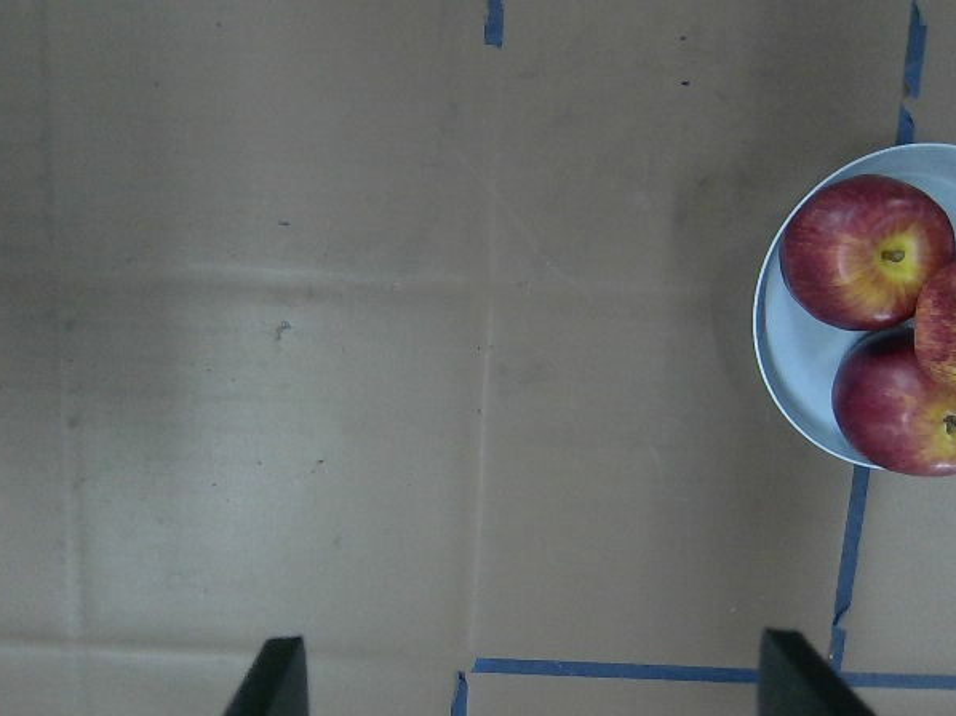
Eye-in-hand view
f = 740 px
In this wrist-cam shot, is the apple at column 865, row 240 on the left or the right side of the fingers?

Right.

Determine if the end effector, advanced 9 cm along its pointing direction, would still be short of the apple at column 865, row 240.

Yes.

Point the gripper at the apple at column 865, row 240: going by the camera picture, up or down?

Up.

